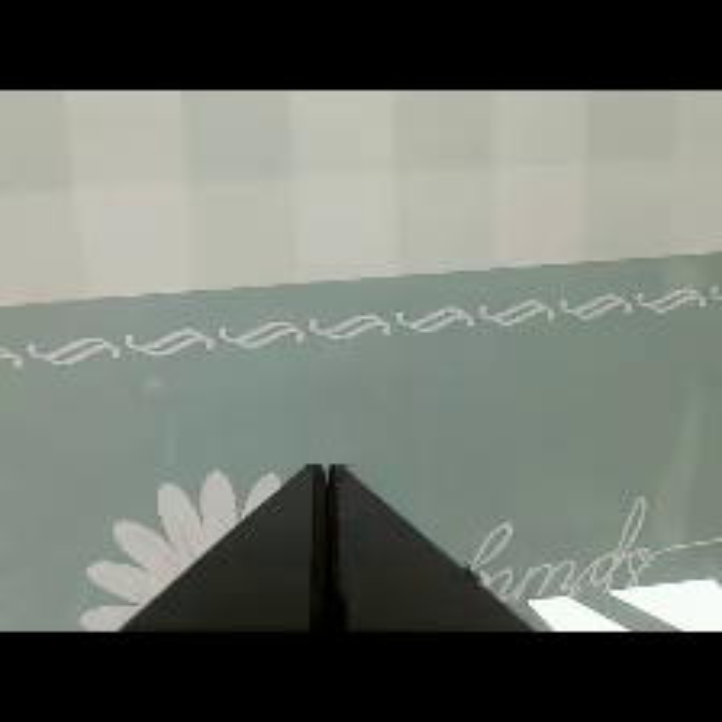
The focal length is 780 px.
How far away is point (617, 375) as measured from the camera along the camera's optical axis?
13.05 inches

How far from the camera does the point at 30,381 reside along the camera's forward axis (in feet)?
0.93

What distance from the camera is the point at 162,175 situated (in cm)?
27.7

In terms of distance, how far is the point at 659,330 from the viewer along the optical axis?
331mm

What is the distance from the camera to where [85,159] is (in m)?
0.27

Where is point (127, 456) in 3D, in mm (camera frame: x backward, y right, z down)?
(-295, -80, 32)

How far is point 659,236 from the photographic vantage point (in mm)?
322

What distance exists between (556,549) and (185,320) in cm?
19.0

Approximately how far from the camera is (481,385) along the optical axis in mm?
319

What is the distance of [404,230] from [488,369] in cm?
6.7

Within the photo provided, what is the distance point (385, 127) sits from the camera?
290mm

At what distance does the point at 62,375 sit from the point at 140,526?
6.6 cm

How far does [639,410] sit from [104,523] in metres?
0.23

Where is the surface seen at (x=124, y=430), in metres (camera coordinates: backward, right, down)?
(-0.293, -0.080, 0.022)

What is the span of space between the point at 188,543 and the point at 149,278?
0.10m

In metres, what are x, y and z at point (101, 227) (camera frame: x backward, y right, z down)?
(-0.276, -0.084, -0.052)

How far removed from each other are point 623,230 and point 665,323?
4.6 centimetres

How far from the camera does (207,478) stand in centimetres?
30.4
